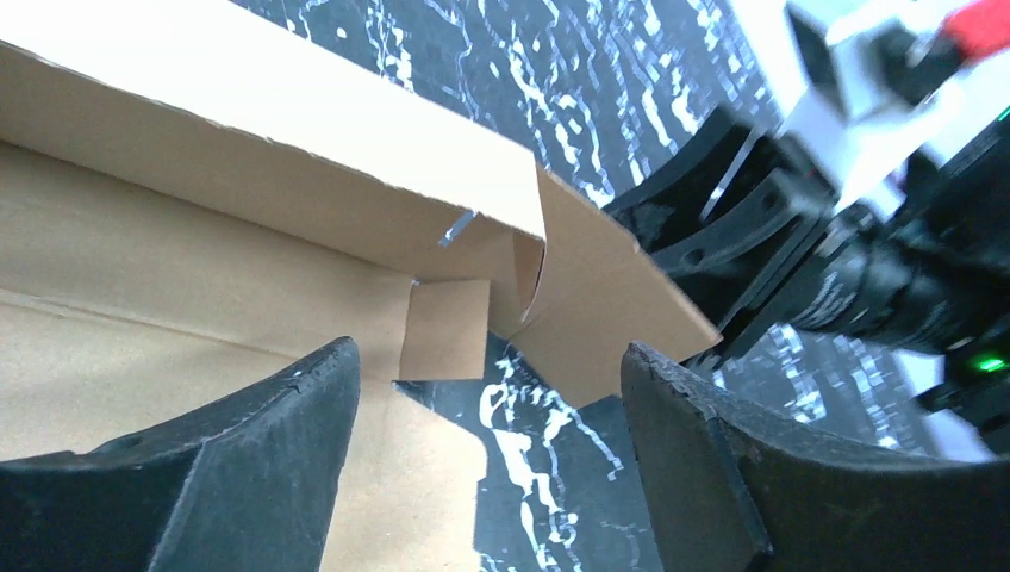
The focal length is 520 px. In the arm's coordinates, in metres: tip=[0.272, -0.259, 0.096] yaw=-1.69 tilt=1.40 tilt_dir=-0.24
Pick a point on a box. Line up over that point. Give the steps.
Box: at (257, 207)
Where the gripper would land: (375, 409)
Offset right in the picture ≈ -0.062 m
Offset up in the picture ≈ 0.062 m
Picture right, in the arm's axes = (cos(yaw), sin(yaw)) = (cos(-1.69), sin(-1.69)) = (-0.119, -0.993)
Picture up, in the arm's axes = (-sin(yaw), cos(yaw)) = (0.993, -0.119)
Move = offset right * picture right + offset up * picture up = -0.062 * (-0.119, -0.993) + 0.062 * (0.993, -0.119) = (0.069, 0.054) m
Target = tip + move = (0.272, -0.259) + (0.069, 0.054) = (0.341, -0.205) m
Length of the move = sqrt(0.069^2 + 0.054^2) = 0.088 m
Lined up before moving (within 0.02 m)? 0.088 >= 0.02, so no
